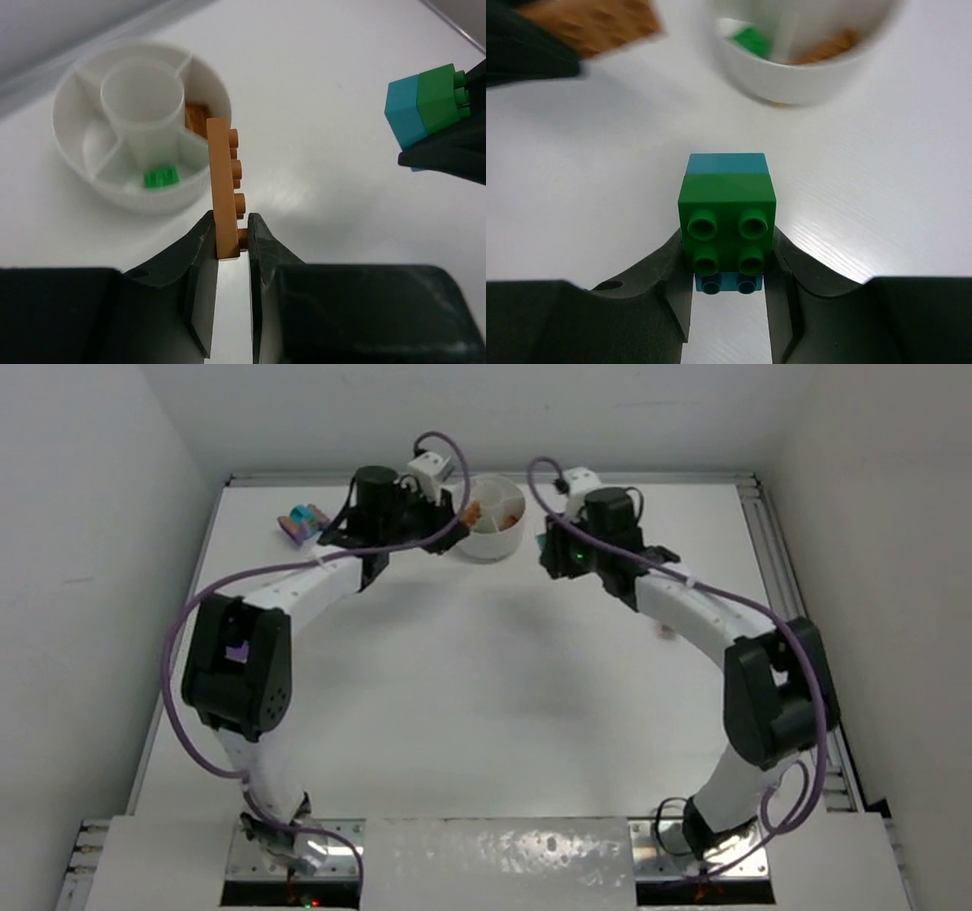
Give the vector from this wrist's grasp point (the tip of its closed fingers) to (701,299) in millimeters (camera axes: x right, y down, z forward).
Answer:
(-27, 88, 137)

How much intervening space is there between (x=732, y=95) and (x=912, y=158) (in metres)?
0.19

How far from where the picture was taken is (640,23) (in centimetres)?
14.6

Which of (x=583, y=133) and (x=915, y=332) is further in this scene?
(x=583, y=133)

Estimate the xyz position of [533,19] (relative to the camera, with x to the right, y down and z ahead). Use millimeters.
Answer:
(-85, -71, 127)

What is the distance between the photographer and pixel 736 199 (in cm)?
9.5

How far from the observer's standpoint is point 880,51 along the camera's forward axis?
0.979 feet

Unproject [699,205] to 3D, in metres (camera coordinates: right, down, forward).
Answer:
(-0.010, 0.007, 0.095)

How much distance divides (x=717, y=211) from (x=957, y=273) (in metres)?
0.28

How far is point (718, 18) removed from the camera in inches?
12.65

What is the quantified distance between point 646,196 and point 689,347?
153mm

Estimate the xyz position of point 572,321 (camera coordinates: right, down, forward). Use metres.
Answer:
(-0.021, 0.018, 0.039)

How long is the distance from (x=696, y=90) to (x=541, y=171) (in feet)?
0.62

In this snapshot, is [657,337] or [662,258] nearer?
[657,337]

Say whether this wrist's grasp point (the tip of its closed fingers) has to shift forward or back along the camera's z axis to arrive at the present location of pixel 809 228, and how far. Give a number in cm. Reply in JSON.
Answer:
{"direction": "forward", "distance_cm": 13.6}

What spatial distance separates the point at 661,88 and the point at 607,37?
0.17m

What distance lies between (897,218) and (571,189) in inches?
12.89

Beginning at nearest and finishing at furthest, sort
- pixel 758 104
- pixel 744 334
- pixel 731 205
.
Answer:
1. pixel 731 205
2. pixel 744 334
3. pixel 758 104

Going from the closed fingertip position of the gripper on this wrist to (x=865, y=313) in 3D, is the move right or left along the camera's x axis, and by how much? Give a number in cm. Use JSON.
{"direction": "right", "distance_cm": 2.1}

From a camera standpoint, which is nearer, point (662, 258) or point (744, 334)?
point (662, 258)

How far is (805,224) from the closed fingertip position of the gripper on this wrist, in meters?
0.15

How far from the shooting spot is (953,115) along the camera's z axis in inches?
11.17

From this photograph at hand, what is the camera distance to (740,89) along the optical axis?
12.13 inches

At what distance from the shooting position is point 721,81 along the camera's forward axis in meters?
0.31

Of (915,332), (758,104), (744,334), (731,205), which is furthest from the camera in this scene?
(758,104)

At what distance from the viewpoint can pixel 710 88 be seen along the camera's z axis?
312mm

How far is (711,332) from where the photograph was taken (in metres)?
0.28
